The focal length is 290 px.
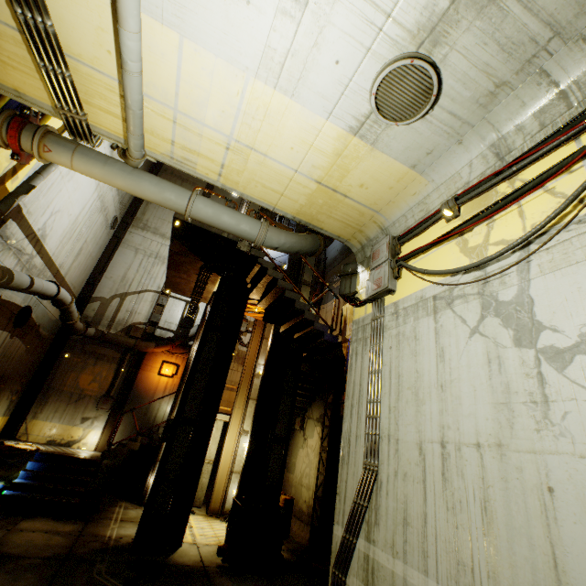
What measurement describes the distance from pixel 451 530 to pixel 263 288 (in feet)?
26.2

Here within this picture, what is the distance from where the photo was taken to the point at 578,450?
225 centimetres

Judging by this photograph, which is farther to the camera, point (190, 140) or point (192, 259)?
point (192, 259)

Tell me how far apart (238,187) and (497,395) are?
5.14 meters

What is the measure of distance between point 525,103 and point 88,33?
5528 millimetres

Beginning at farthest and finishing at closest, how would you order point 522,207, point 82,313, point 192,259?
point 82,313 → point 192,259 → point 522,207

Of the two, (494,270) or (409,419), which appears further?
(409,419)

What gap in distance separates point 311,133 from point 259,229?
2194 millimetres

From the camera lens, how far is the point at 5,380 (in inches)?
418

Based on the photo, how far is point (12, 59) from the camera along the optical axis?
13.9ft

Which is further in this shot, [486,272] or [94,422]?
[94,422]

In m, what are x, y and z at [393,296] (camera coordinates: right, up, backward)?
(1.70, -0.05, -4.98)

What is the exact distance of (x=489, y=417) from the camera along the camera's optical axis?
2.92m

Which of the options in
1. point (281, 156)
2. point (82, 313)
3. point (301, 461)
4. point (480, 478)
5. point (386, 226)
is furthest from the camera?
point (82, 313)

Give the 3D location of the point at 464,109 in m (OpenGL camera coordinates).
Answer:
(2.21, 2.36, -3.77)

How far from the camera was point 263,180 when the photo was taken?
5.41 m

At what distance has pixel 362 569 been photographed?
3703mm

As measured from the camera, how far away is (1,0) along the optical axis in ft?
11.8

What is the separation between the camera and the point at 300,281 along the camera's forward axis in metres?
12.3

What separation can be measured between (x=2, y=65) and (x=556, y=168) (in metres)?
7.41

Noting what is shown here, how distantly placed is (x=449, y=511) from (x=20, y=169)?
11.2 m

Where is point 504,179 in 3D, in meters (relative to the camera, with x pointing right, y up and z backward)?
(2.65, 1.43, -3.68)

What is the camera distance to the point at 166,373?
583 inches
